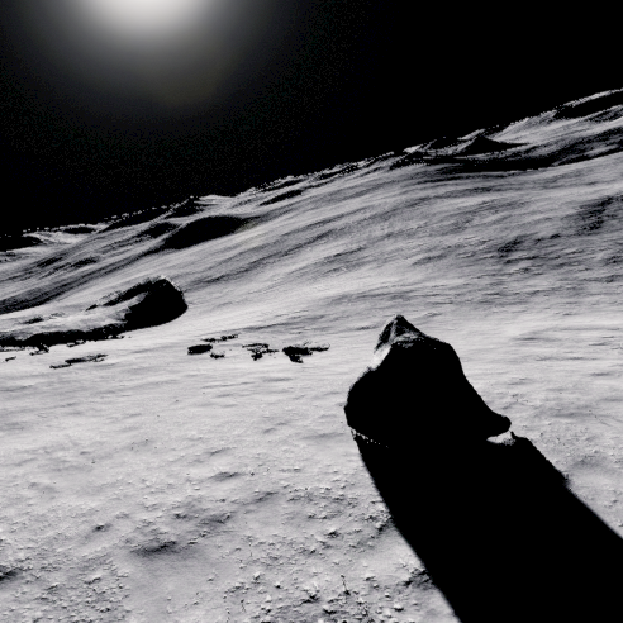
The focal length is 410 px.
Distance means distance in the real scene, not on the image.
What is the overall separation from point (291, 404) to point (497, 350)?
9683mm

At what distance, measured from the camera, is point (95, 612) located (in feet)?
16.9

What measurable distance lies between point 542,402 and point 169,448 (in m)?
9.41

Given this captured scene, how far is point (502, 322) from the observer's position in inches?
858

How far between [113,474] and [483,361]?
1259 cm

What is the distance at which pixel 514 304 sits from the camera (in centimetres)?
2538

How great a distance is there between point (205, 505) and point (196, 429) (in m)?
3.27

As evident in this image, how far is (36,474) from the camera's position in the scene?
8.57 m

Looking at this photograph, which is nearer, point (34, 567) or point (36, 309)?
point (34, 567)

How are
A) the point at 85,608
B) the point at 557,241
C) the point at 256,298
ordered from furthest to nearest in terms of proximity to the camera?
the point at 256,298 → the point at 557,241 → the point at 85,608

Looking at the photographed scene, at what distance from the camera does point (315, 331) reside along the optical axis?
24.1 meters

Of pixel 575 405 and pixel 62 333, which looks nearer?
pixel 575 405

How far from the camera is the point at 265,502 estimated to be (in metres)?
7.09

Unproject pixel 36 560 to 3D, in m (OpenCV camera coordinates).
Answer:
(-4.34, 3.91, 6.05)

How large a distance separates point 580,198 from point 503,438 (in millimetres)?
57551

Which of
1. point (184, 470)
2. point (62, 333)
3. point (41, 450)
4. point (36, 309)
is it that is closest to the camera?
point (184, 470)

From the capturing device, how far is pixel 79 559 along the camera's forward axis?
6.04m

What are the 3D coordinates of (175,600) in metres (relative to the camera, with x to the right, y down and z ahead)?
(-1.82, 3.84, 5.28)

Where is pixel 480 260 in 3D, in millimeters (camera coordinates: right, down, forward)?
(15611, -4791, 39369)

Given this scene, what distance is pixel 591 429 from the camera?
916 cm

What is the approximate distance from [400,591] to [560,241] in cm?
4265

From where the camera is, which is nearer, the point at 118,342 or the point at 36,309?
the point at 118,342

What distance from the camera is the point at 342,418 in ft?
33.6
